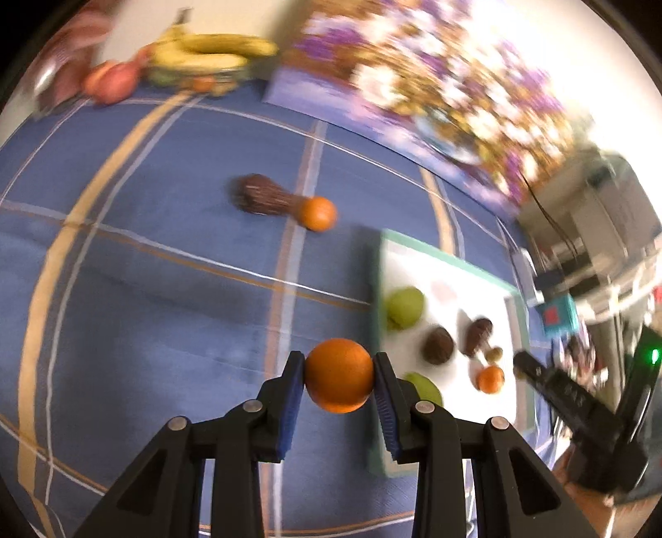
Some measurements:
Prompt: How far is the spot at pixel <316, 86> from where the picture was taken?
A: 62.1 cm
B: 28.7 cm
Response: B

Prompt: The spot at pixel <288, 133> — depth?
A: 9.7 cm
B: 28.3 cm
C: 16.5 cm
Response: B

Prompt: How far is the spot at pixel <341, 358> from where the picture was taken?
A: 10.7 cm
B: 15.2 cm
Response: A

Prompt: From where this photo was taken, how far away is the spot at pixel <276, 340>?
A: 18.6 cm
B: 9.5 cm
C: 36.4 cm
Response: A

